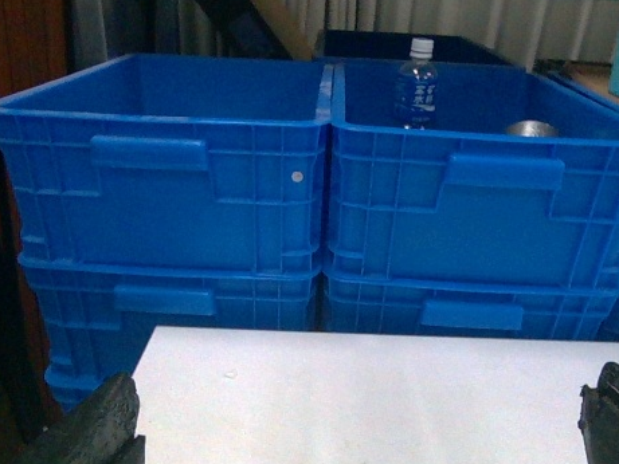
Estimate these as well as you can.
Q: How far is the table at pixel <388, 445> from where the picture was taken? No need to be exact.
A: 42 centimetres.
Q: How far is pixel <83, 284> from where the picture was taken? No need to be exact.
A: 56 centimetres.
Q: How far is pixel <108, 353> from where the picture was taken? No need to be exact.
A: 60 centimetres.
